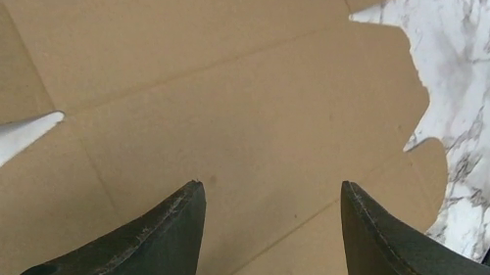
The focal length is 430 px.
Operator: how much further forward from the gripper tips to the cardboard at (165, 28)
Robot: 8.0 cm
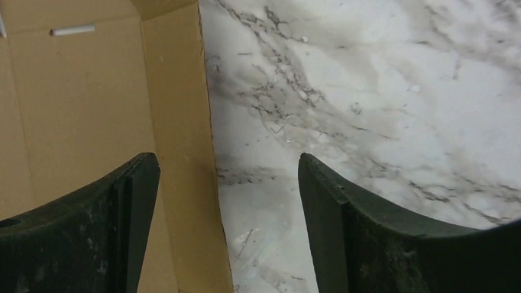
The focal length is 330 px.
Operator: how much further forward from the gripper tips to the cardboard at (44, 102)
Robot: 6.4 cm
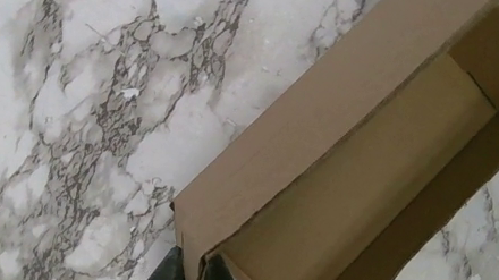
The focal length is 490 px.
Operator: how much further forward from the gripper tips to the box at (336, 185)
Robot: 9.6 cm
